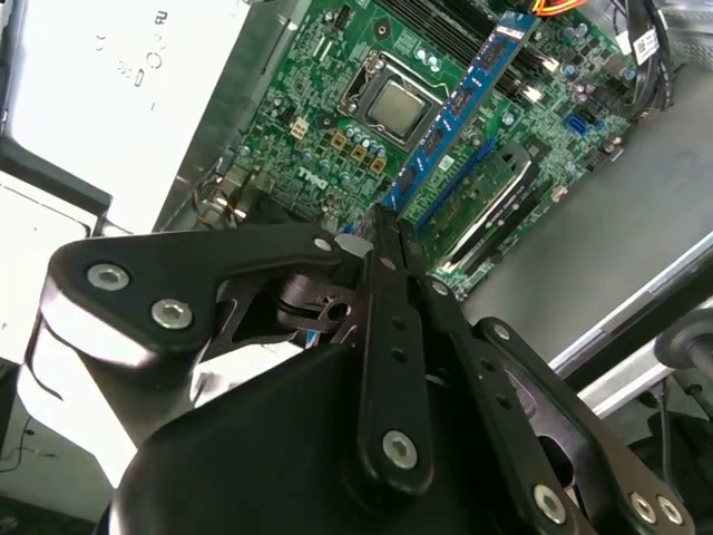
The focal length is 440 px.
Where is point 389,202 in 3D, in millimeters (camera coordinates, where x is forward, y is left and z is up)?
(177, -14, 25)

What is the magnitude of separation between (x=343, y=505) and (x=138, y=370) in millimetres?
38

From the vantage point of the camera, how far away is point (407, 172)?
17.7 centimetres

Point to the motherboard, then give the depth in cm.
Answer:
(324,112), 33.5 cm

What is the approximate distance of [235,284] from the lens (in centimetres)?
9.5

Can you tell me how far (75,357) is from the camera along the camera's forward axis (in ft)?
0.235

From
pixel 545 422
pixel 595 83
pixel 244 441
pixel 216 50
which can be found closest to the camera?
pixel 244 441

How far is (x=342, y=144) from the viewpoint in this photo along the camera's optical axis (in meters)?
0.341

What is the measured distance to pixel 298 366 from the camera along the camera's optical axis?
8.2cm

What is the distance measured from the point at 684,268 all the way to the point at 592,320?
5.5 centimetres

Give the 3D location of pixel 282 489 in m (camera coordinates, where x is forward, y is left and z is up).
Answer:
(0.060, 0.010, -0.031)

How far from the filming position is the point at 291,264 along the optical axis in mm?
106

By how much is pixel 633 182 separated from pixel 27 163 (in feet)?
1.199

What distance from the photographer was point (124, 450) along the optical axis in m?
0.069

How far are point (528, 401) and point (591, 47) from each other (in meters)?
0.292

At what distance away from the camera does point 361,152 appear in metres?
0.345

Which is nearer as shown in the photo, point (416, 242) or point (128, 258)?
point (128, 258)

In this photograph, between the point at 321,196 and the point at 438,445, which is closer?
the point at 438,445
